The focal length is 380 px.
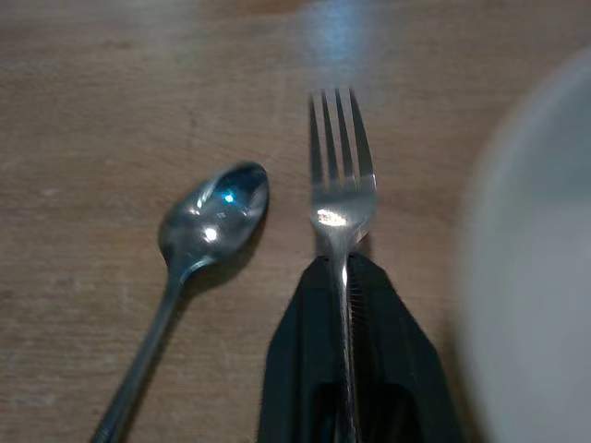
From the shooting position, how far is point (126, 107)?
0.659ft

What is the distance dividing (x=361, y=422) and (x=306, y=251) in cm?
6.6

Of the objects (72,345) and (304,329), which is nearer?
(304,329)

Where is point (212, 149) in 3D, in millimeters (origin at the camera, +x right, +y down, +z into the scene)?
(-37, -31, 172)

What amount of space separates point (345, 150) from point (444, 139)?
51mm

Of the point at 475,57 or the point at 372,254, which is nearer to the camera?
the point at 372,254

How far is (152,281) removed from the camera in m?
0.13

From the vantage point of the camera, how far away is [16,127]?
0.666ft

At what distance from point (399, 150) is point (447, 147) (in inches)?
0.75

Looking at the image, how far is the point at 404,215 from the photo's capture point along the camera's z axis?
0.14 meters

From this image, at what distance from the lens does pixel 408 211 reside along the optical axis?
0.14 meters

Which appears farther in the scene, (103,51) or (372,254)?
(103,51)

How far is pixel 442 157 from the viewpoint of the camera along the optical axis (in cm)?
15.0

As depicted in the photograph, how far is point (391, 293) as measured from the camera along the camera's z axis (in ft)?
0.28

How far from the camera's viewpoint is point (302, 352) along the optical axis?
0.07m

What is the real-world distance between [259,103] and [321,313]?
5.35 inches

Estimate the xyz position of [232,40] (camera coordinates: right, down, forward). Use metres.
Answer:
(-0.036, -0.105, 0.225)

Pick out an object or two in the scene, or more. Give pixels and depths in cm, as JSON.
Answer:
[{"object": "shiny metal fork", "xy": [341, 185], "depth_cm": 11.8}]
